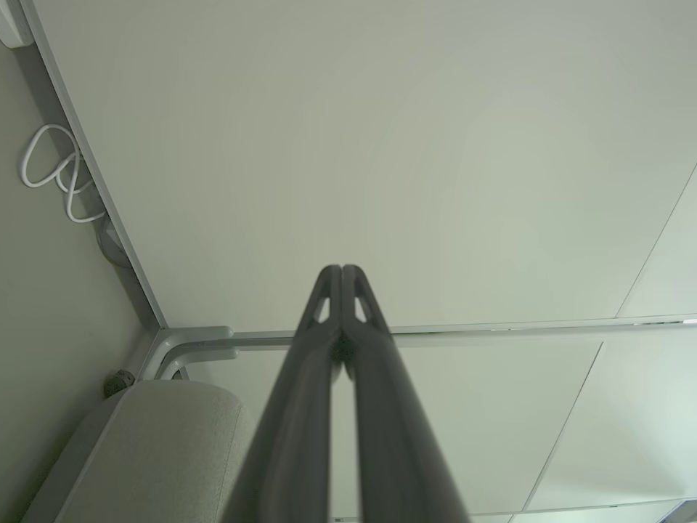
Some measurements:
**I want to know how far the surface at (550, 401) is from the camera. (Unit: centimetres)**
Approximately 107.6 centimetres.

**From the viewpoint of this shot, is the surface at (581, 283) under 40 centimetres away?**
No

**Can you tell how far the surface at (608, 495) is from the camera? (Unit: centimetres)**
The surface at (608, 495) sits about 145.5 centimetres away.

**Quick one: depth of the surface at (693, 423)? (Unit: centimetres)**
It's about 114.6 centimetres away.

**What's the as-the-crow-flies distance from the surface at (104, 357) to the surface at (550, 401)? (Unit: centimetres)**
Close to 121.2 centimetres.

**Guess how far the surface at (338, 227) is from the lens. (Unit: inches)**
Estimated at 29.5 inches.

